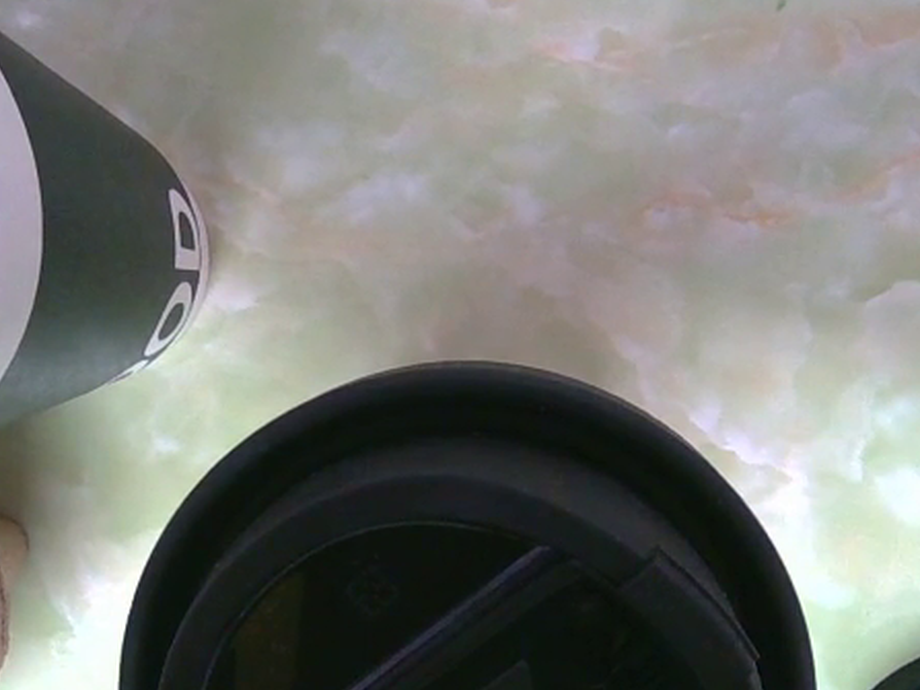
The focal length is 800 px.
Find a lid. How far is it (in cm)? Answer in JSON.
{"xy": [449, 666], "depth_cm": 8.7}
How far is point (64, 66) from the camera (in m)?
0.20
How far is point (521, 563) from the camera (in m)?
0.09
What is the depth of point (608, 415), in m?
0.10
